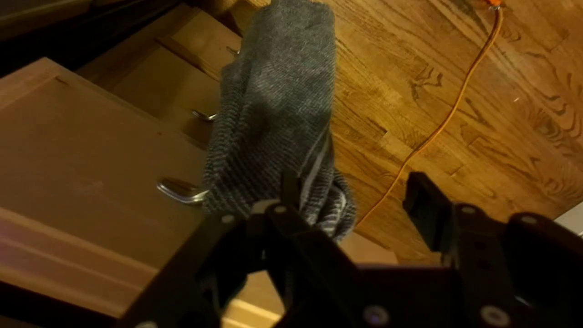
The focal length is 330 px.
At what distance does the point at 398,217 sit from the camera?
130.1cm

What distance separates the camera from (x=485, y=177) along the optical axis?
3.953 ft

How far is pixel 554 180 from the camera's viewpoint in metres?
1.224

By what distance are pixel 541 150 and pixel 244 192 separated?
1.302 meters

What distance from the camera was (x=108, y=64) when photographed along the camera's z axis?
0.410 m

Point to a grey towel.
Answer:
[282, 100]

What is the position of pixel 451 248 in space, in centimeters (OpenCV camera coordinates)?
(5.2, 2.8, 11.1)

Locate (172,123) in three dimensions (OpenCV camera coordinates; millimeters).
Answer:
(-138, -47, 380)

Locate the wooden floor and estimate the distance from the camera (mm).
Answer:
(378,91), 1020 mm

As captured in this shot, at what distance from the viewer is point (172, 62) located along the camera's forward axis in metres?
0.491

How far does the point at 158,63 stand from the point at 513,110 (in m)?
1.072

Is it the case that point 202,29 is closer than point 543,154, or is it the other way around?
point 202,29

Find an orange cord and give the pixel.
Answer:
(437, 132)

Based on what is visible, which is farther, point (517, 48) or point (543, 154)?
point (543, 154)

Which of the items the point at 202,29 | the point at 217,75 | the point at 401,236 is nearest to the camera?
the point at 217,75

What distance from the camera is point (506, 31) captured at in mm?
934

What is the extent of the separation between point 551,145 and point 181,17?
4.013ft

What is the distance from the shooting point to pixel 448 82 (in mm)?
1010

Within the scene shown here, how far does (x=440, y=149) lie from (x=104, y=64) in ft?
3.385

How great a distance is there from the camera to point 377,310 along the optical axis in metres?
0.069
